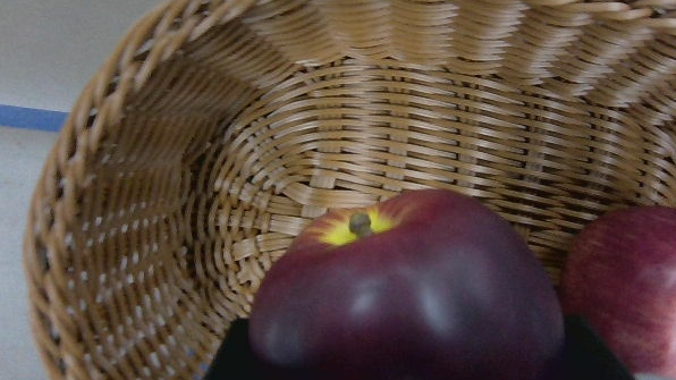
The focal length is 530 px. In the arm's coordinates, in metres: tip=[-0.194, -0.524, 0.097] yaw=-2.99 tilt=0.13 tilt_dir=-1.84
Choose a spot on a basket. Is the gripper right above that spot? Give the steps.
Basket: at (336, 72)
Spot straight below the gripper: (404, 332)
Offset right in the picture ≈ -0.019 m
Offset up in the picture ≈ 0.090 m
Picture right, in the arm's axes = (cos(yaw), sin(yaw)) = (cos(-2.99), sin(-2.99)) = (-0.989, -0.151)
Picture up, in the arm's axes = (-sin(yaw), cos(yaw)) = (0.151, -0.989)
Move = offset right · picture right + offset up · picture up = -0.019 · (-0.989, -0.151) + 0.090 · (0.151, -0.989) = (0.032, -0.086) m
Goal = tip + move = (-0.194, -0.524) + (0.032, -0.086) = (-0.162, -0.610) m
Distance to move = √(0.032² + (-0.086)²) = 0.092 m
Lined up (within 0.02 m)? 0.092 ≥ 0.02, so no
